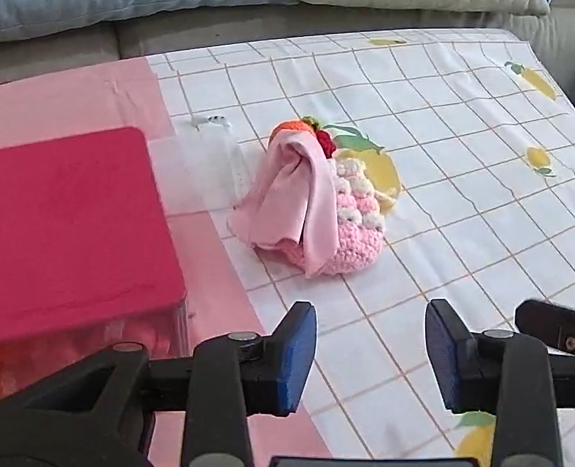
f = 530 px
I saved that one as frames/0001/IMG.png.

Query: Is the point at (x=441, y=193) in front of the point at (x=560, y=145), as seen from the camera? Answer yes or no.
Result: Yes
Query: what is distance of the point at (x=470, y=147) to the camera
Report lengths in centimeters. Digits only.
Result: 51.1
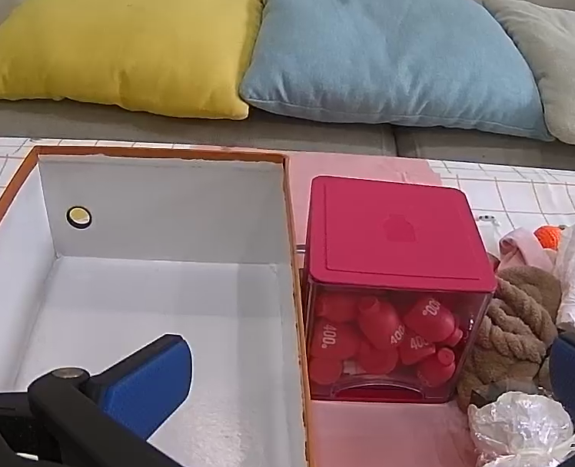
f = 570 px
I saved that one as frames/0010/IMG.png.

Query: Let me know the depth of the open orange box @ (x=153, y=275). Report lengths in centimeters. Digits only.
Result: 50.3
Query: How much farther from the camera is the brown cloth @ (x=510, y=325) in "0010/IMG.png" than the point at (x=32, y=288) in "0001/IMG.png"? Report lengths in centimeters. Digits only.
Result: 19.1
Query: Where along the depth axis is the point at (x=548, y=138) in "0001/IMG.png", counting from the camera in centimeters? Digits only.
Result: 54.5
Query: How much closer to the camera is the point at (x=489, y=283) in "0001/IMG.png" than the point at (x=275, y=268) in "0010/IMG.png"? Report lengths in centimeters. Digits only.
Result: 11.7
